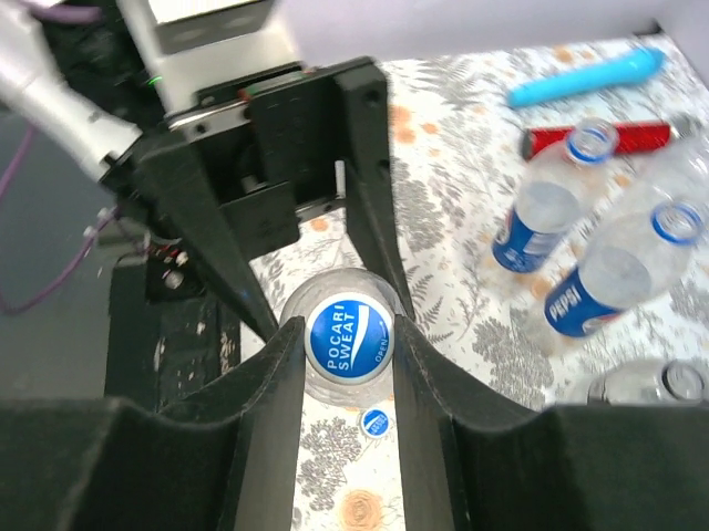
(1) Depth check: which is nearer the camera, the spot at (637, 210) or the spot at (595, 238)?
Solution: spot at (595, 238)
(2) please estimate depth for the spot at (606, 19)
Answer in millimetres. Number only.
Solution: 728
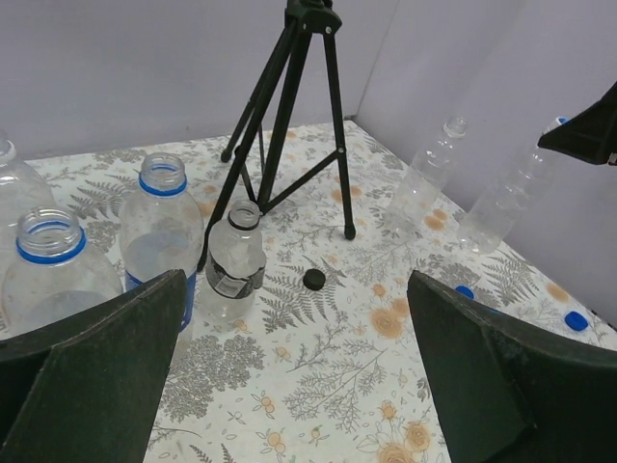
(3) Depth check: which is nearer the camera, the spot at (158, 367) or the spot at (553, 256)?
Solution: spot at (158, 367)
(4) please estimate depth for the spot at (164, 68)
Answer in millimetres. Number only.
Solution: 593
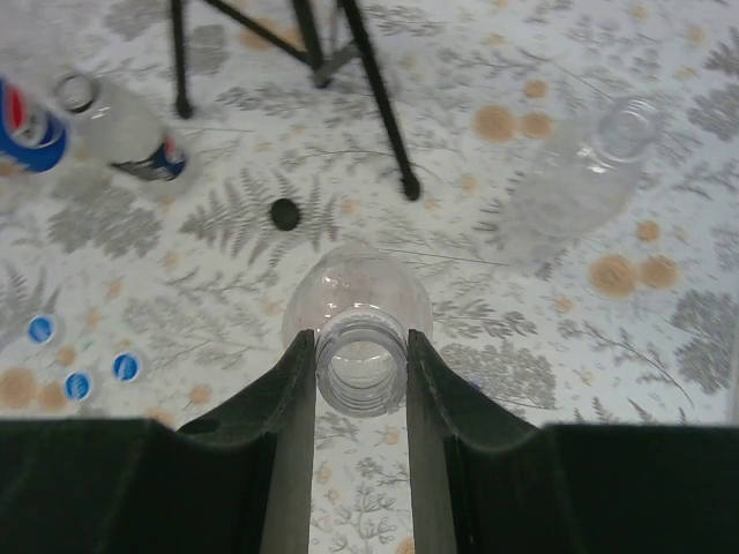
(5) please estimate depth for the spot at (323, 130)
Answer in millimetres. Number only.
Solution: 450
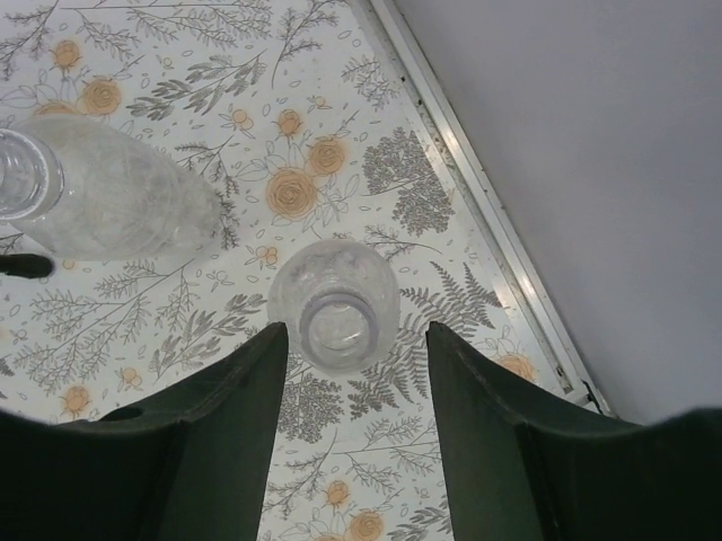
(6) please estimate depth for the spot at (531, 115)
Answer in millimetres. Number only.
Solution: 286
